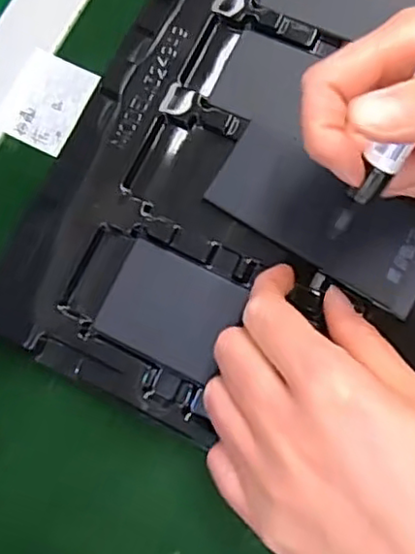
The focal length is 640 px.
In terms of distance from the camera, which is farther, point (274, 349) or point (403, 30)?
point (274, 349)

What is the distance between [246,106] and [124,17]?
3.64 inches

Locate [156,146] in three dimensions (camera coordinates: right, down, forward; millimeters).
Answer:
(-26, -66, 317)

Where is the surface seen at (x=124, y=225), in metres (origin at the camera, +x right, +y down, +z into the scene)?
(-0.040, -0.026, 0.315)

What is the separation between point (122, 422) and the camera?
1.065ft

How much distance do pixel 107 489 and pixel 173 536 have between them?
36mm

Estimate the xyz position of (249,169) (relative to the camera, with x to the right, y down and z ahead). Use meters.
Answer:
(0.021, -0.053, 0.311)

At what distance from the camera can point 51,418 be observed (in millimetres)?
324

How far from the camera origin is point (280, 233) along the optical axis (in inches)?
11.94

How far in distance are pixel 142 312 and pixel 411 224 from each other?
0.433ft

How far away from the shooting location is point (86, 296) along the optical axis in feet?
1.031

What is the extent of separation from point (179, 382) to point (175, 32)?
17.4cm

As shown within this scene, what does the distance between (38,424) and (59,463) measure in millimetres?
20

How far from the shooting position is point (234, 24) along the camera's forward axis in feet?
1.050

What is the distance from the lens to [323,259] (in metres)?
0.300

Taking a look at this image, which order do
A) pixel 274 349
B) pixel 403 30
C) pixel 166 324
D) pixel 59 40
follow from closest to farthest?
pixel 403 30 < pixel 274 349 < pixel 166 324 < pixel 59 40

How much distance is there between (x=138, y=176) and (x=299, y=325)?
0.115 meters

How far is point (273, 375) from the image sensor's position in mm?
253

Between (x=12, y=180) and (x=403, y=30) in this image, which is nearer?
(x=403, y=30)

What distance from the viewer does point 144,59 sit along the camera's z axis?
32.1 centimetres

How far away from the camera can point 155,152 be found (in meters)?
0.317

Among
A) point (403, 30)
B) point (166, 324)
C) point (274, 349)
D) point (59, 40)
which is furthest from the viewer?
point (59, 40)

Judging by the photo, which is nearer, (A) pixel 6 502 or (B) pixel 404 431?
(B) pixel 404 431
